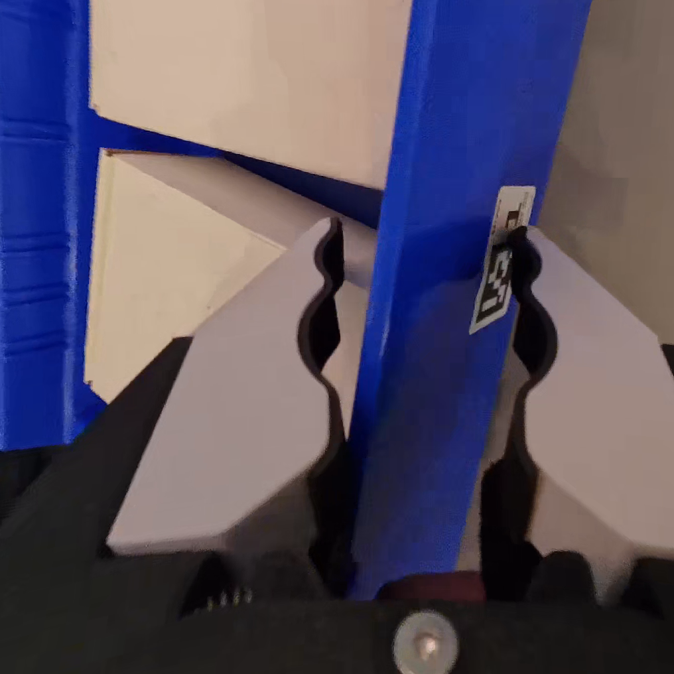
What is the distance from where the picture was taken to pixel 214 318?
102 mm

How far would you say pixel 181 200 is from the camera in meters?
0.190

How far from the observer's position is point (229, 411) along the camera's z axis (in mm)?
84

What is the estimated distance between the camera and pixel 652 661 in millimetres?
48

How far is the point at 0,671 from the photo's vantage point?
6.1 cm

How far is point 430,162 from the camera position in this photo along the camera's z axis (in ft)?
0.297

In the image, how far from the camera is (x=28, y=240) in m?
0.249

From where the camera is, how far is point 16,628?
64 millimetres
